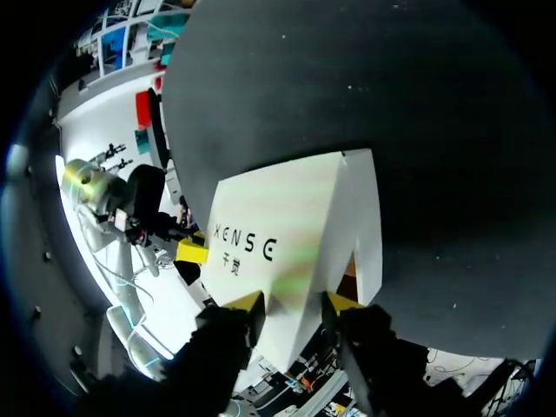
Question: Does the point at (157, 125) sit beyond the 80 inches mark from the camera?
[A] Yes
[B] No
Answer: [B]

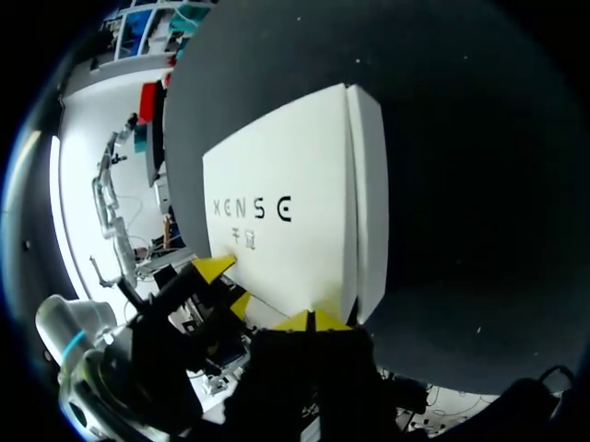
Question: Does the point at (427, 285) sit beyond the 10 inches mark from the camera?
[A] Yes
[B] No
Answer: [B]

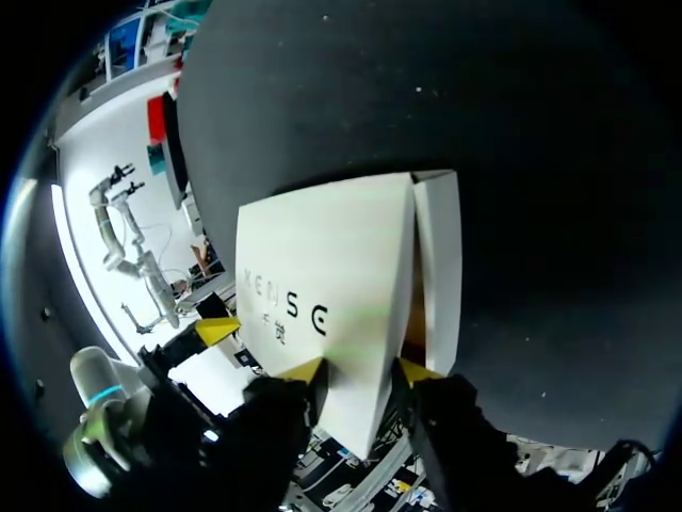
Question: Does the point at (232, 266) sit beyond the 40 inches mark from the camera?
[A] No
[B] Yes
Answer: [A]

